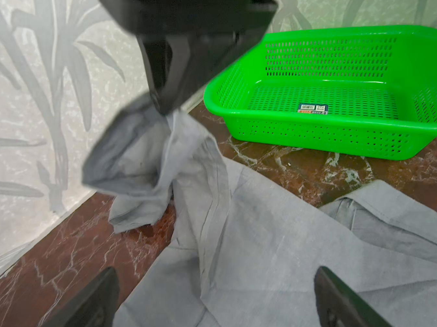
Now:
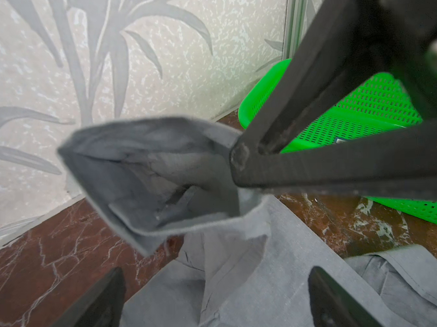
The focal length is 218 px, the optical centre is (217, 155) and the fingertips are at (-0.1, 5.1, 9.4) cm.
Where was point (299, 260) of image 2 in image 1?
[277, 217]
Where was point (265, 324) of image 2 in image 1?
[257, 280]
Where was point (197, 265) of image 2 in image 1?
[188, 245]
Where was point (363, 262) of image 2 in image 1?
[335, 206]
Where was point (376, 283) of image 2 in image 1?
[347, 221]
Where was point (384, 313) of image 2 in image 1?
[356, 244]
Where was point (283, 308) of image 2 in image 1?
[271, 262]
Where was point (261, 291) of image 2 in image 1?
[249, 252]
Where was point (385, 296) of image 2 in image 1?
[357, 231]
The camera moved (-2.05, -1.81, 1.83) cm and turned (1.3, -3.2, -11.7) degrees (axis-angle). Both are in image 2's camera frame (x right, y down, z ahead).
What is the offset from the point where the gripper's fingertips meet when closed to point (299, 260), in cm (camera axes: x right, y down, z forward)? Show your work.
Match in image 1: (277, 217)
Lens distortion: small, but non-square pixels can throw off triangulation
Depth by eye ≈ 25.3 cm
Right of the camera ≈ 9.6 cm
Down from the camera ≈ 11.4 cm
Offset = (right, down, depth) - fingertips = (9.6, 11.4, 25.3) - (-0.1, 5.1, 9.4) = (9.7, 6.3, 15.9) cm
Between the fingers? no
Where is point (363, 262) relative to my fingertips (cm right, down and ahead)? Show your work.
Match in image 1: (335, 206)
Lens distortion: small
Corrected for the turn = (335, 206) rotated by (-1.3, 3.2, 11.7) degrees = (338, 238)
Disparity in x = 338 - 363 = -25 px
Pixels from centre = 338 - 217 = 121 px
Depth = (focal length × move right - pixels from centre × move ahead) / disparity = (218 × (-2.05) - 121 × 1.83) / (-25) = (-446.9 - 221.43) / (-25) = -668.33 / (-25) = 26.7 cm
Right of the camera ≈ 18.0 cm
Down from the camera ≈ 12.2 cm
Offset = (right, down, depth) - fingertips = (18.0, 12.2, 26.7) - (-0.1, 5.1, 9.4) = (18.1, 7.1, 17.3) cm
Between the fingers? no
